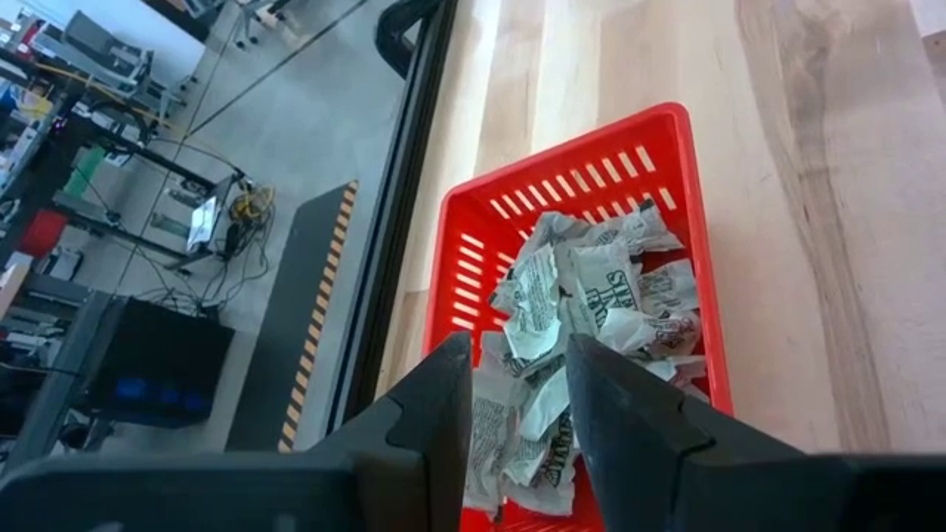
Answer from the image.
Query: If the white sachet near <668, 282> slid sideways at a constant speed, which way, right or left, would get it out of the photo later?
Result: left
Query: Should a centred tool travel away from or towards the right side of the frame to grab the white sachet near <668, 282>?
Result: towards
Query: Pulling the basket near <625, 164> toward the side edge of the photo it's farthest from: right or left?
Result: left
